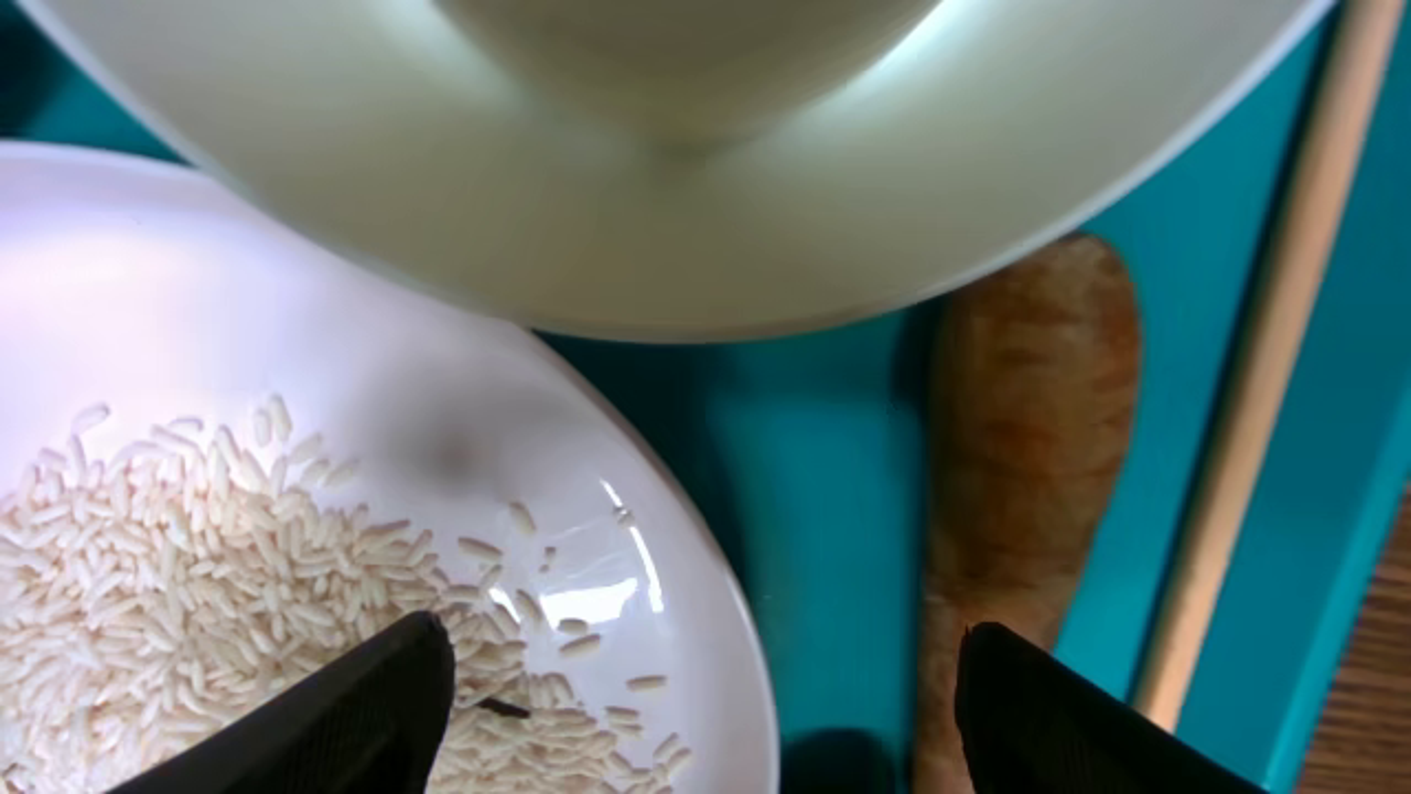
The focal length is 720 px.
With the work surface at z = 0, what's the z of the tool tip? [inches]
1.2 in
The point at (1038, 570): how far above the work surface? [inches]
0.9 in
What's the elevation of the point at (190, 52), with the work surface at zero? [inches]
1.7 in
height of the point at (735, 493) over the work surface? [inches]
0.0 in
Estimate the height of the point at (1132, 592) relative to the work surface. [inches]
0.0 in
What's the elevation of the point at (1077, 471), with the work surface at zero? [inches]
1.0 in
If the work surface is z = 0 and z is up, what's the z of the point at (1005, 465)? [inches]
0.9 in
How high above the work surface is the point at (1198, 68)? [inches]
1.8 in
